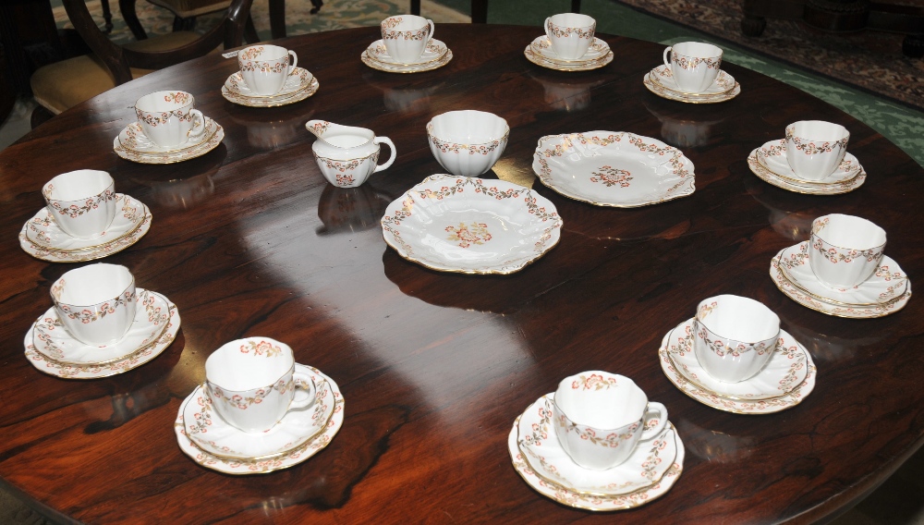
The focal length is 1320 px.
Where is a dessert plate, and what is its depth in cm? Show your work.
Position in the image: (470, 225)
Endpoints: (382, 222), (561, 227)
Size in pixels = sqrt((561 - 382)^2 + (227 - 222)^2) = 179 px
Physical size ≈ 22.1 cm
Distance from the camera = focal length * physical size / size in pixels = 1320 * 22.1 / 179 = 163.0 cm
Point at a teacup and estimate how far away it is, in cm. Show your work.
Position in the image: (603, 418)
Endpoints: (553, 414), (666, 423)
Size in pixels = sqrt((666 - 553)^2 + (423 - 414)^2) = 113 px
Physical size ≈ 10.9 cm
Distance from the camera = focal length * physical size / size in pixels = 1320 * 10.9 / 113 = 127.3 cm
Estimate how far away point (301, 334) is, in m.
1.44
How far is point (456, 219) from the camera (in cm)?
165.6
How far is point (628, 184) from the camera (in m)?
1.75
